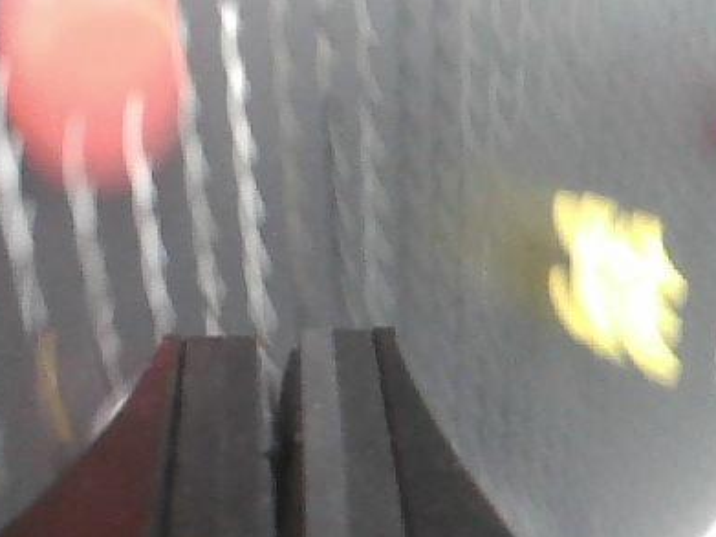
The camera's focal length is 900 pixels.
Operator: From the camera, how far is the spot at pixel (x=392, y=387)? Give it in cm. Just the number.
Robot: 10.0
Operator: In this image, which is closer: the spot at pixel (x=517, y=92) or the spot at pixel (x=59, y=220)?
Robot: spot at pixel (x=59, y=220)
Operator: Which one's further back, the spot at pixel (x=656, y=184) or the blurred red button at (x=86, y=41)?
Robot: spot at pixel (x=656, y=184)
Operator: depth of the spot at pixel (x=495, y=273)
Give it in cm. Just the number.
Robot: 33.6
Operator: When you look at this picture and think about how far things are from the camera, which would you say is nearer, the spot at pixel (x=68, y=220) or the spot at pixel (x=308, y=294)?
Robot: spot at pixel (x=68, y=220)
